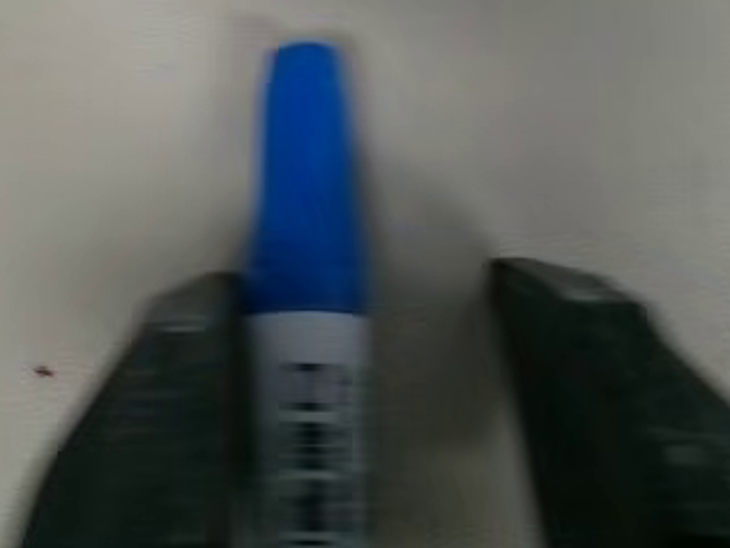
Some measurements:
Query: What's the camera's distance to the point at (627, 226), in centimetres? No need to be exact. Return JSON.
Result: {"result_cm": 11}
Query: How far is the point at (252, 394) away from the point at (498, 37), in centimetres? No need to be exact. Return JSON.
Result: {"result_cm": 5}
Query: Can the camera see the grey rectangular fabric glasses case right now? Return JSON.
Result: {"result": false}
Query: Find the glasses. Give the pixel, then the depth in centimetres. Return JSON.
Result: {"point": null, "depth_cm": null}
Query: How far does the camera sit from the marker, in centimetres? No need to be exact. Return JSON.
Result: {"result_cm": 10}
